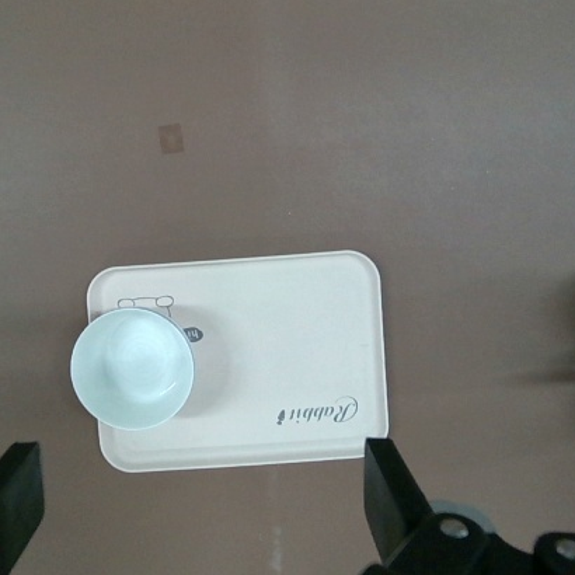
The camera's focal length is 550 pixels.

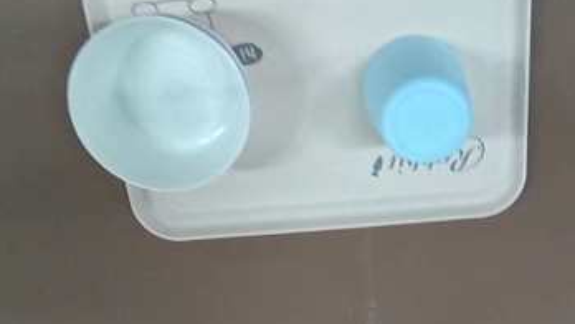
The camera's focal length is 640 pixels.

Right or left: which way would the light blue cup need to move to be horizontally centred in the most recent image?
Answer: left
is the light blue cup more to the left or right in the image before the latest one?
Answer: left
